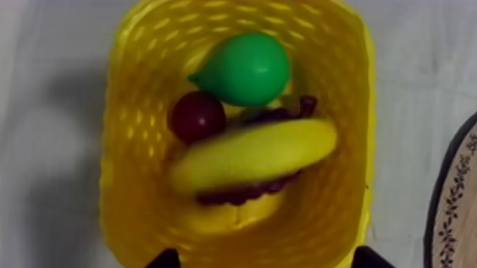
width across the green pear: 7 centimetres
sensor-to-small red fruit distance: 28 centimetres
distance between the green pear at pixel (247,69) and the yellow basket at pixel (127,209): 15 centimetres
